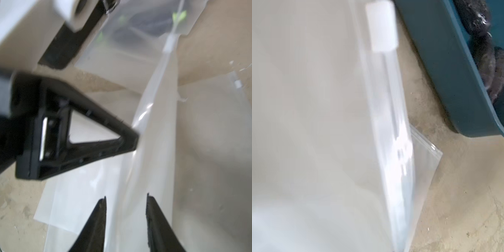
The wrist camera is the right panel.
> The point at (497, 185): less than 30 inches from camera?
yes
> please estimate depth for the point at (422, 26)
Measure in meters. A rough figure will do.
That's 0.29 meters.
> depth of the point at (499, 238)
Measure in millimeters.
374 millimeters from the camera.
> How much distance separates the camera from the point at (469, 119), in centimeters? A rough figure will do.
The point at (469, 119) sits about 31 centimeters away.
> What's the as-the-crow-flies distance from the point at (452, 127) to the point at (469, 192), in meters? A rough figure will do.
They're about 0.09 meters apart.
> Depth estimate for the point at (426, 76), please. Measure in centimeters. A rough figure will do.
Estimated at 33 centimeters.
